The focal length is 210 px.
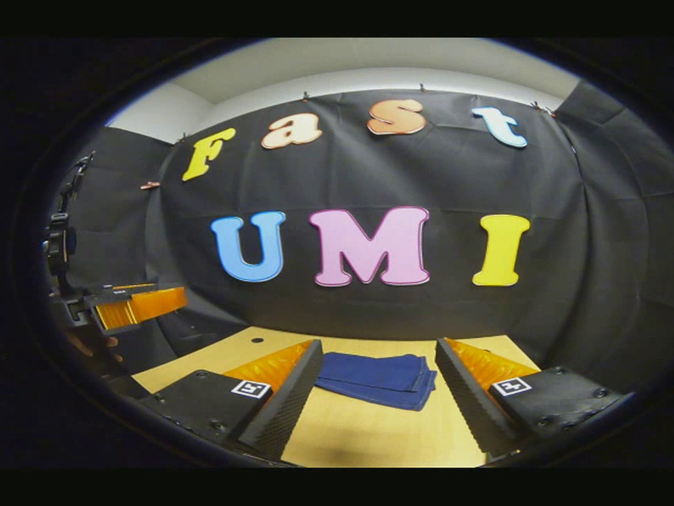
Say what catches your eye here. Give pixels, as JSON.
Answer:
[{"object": "jeans", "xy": [379, 379]}, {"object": "light wooden table", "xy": [361, 436]}]

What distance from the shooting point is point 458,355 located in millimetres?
96

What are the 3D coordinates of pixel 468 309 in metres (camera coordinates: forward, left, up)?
(0.577, -0.427, -0.208)

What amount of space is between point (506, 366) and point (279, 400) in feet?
0.37

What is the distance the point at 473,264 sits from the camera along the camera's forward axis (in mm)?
538

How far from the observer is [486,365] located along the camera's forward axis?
7.5 cm

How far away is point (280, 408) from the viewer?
0.06 m

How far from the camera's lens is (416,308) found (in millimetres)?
626

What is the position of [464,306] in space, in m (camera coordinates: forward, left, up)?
(0.578, -0.407, -0.192)

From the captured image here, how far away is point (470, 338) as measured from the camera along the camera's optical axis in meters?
0.60

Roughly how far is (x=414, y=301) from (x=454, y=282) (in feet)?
0.47

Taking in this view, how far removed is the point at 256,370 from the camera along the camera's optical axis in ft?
0.30

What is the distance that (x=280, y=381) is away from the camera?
0.270ft

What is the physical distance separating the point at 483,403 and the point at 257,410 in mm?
90
